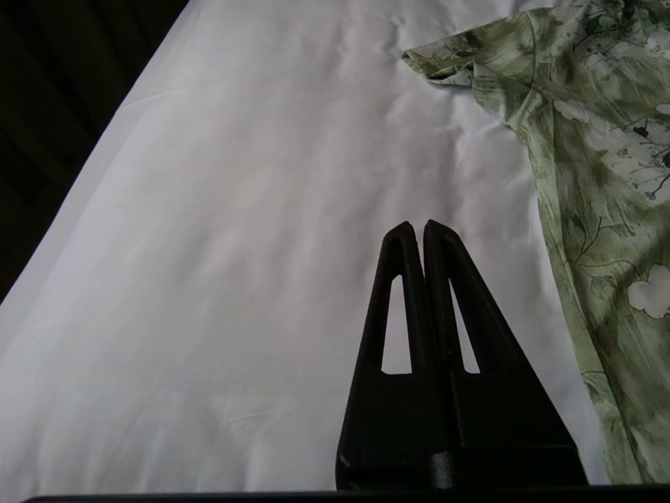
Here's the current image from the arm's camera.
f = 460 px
Question: Identify the one closer to the camera: the surface at (x=289, y=170) or the surface at (x=185, y=432).
Answer: The surface at (x=185, y=432).

Question: Compute the depth of the surface at (x=399, y=330) in camera coordinates.
Answer: 0.297 meters.

Question: From the camera's point of view, which is nearer: the surface at (x=315, y=330) or the surface at (x=197, y=168)?
Answer: The surface at (x=315, y=330).

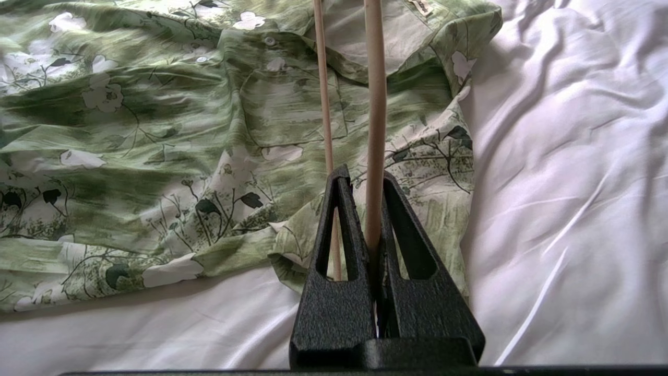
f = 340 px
Question: Identify the one closer to the camera: the surface at (x=604, y=242) or the surface at (x=319, y=115).
Answer: The surface at (x=604, y=242).

Question: Compute the depth of the surface at (x=151, y=20) in camera coordinates.
Answer: 0.429 meters.

Question: From the camera's point of view, which is nearer: the surface at (x=116, y=130) or the surface at (x=646, y=221)?
Answer: The surface at (x=646, y=221).

